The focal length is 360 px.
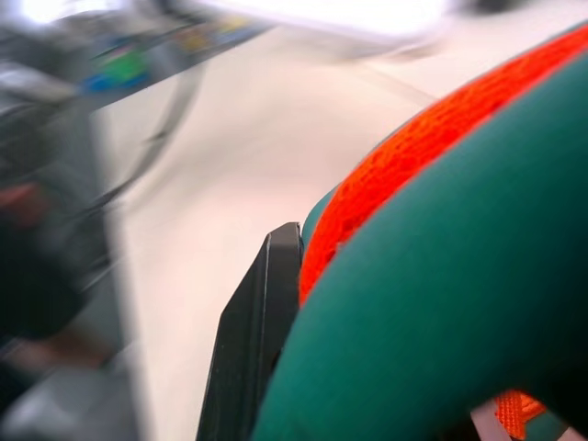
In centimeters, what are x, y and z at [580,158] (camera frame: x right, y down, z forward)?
(3.6, -0.8, 4.4)

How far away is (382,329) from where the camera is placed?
0.052 meters

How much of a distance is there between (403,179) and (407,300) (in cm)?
2.3

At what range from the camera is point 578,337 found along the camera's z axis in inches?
1.93

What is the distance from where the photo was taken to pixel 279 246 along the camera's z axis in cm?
7.7

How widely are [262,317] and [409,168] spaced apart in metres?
0.037

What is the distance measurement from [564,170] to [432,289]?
22 mm

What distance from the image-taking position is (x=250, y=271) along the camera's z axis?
0.074 meters

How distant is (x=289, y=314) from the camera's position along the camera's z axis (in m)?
0.066

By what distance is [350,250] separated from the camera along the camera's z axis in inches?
2.41

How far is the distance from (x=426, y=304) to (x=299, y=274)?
26 millimetres

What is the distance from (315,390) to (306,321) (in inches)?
0.42

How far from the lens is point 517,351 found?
50 mm

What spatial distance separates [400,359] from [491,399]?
15 millimetres

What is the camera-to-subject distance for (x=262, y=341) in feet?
0.210

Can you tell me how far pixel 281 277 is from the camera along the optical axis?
2.73 inches

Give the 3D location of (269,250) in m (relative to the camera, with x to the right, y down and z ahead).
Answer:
(-0.004, 0.006, 0.076)

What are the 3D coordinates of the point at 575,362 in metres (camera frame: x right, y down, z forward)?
(0.041, 0.020, 0.051)
